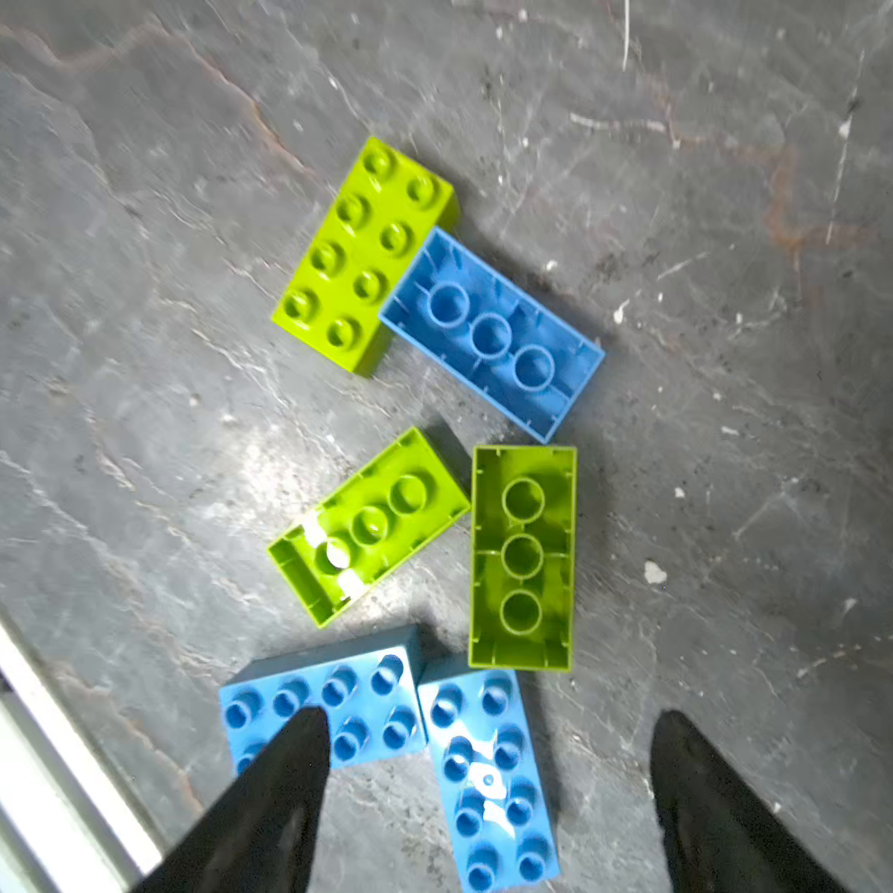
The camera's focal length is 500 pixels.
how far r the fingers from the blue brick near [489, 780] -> Roughly 7.8 cm
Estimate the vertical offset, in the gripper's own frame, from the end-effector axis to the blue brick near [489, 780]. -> 7.0 cm down
